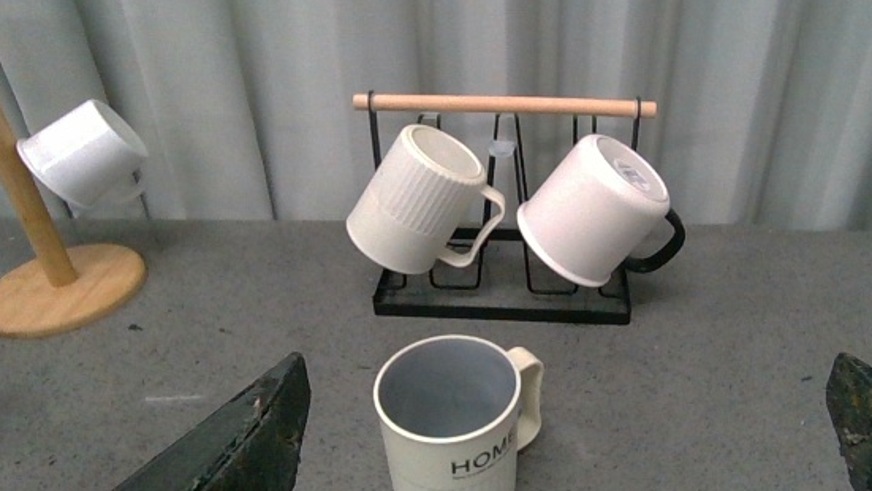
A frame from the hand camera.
gripper advance to level with the cup @ (456,398) (cm): 23
lateral and vertical TCP move to the cup @ (456,398) (cm; count left and up as positive): 4, -24
